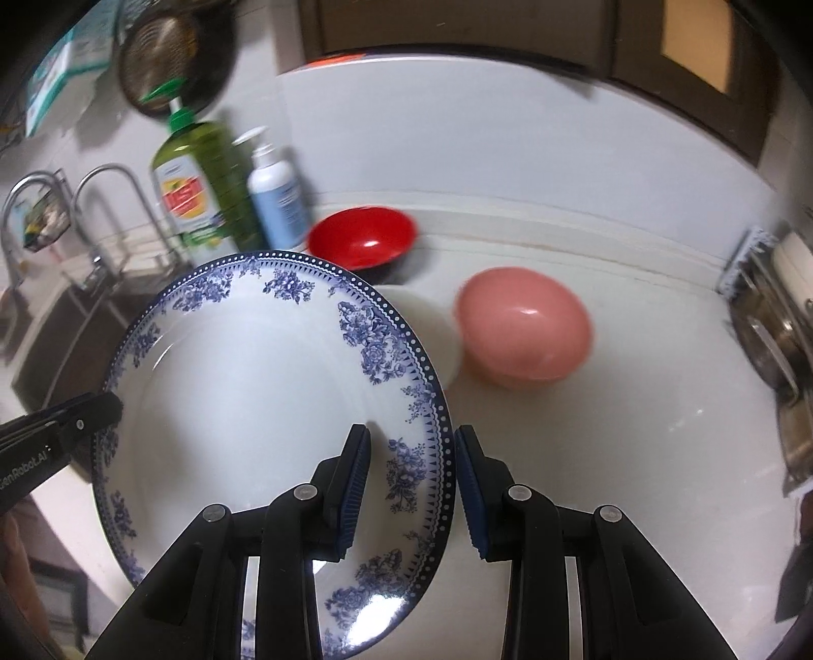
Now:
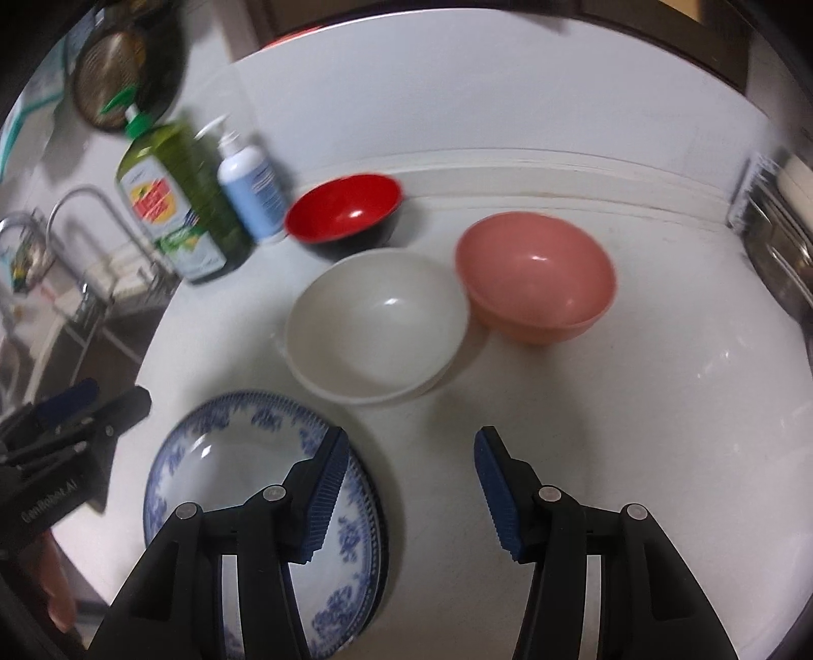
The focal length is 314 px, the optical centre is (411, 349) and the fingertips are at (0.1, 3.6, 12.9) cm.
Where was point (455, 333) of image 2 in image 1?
[446, 370]
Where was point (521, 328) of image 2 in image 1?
[504, 374]
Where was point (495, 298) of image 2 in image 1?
[485, 344]
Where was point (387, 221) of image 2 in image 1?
[398, 257]
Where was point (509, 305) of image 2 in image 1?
[497, 352]
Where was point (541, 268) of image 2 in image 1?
[529, 322]
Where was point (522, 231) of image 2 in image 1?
[516, 287]
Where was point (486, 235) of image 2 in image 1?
[484, 286]
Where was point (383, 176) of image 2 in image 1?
[401, 213]
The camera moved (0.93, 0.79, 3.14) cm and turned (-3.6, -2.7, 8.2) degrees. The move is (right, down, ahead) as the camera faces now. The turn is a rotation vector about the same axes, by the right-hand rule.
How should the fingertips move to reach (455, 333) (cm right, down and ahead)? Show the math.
Same point in image 1: (446, 370)
Lens distortion: too large to triangulate
Depth by eye: about 19.4 cm
Right of the camera = (x - centre x) * depth / focal length = (455 - 411) * 19.4 / 314 = 2.7 cm
Down from the camera = (y - centre y) * depth / focal length = (333 - 349) * 19.4 / 314 = -1.0 cm
Offset = (right, down, depth) - fingertips = (2.7, -1.0, 19.4) - (0.1, 3.6, 12.9) = (2.6, -4.6, 6.5) cm
Between the fingers? no
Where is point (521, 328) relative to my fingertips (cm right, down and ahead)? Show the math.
Same point in image 1: (504, 374)
Lens distortion: too large to triangulate
Depth by eye: about 18.5 cm
Right of the camera: about 6.8 cm
Down from the camera: about -1.3 cm
Offset = (right, down, depth) - fingertips = (6.8, -1.3, 18.5) - (0.1, 3.6, 12.9) = (6.7, -4.9, 5.6) cm
Between the fingers? no
